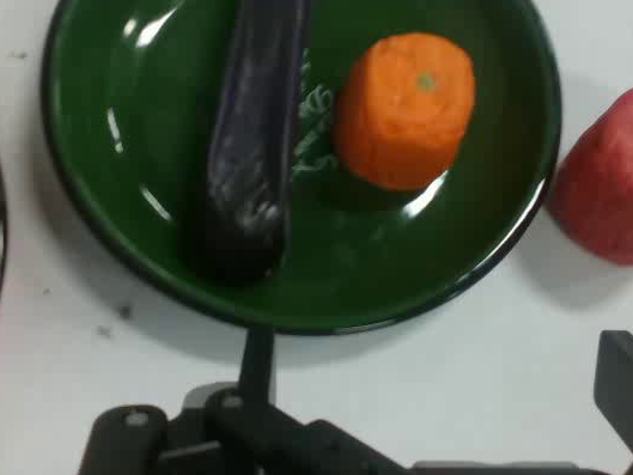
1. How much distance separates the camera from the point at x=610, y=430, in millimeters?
321 mm or so.
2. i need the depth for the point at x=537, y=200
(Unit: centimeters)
Its depth is about 31.5 cm.
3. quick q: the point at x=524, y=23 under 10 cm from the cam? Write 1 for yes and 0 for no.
0
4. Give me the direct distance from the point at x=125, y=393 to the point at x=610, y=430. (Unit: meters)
I'd say 0.208 m.
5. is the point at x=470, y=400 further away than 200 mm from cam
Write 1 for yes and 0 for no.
1
